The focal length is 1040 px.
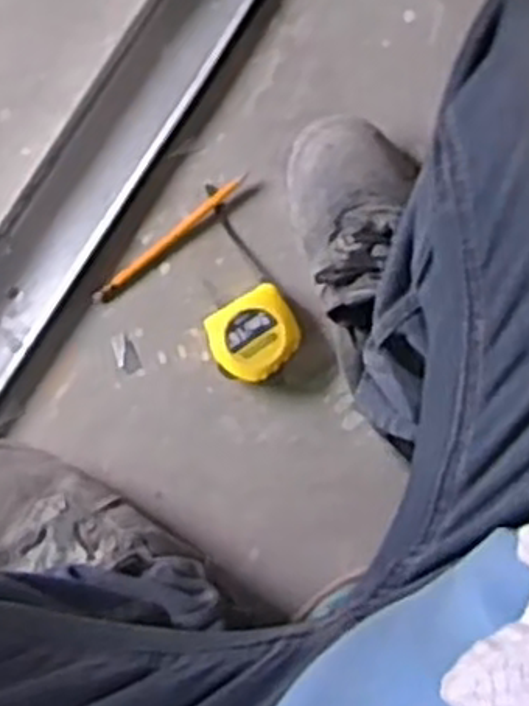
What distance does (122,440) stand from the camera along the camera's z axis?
86.8cm

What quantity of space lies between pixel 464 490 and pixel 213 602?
29.6cm

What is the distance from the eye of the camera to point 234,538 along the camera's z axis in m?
0.876

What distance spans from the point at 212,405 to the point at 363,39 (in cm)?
32.9

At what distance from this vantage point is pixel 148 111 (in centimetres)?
85.6

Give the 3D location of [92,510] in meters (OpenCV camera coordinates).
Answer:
(-0.132, 0.121, 0.798)

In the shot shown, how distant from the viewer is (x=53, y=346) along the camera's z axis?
862 mm

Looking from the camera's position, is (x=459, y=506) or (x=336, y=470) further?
(x=336, y=470)

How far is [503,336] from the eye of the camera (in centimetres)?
46.3

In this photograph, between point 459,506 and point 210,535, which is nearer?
point 459,506

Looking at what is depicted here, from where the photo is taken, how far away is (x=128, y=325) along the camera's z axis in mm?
860

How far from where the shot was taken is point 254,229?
865 mm

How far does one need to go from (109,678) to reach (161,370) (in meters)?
0.407

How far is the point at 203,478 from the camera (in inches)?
34.21

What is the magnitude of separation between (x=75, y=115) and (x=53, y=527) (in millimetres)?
333

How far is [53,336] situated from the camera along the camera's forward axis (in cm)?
86.2

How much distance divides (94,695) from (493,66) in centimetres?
32.5

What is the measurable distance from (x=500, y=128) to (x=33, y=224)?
51.3 centimetres

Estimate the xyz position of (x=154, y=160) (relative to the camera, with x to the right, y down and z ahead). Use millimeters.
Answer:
(-91, -159, 860)

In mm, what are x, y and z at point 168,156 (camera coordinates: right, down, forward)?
(-79, -163, 860)
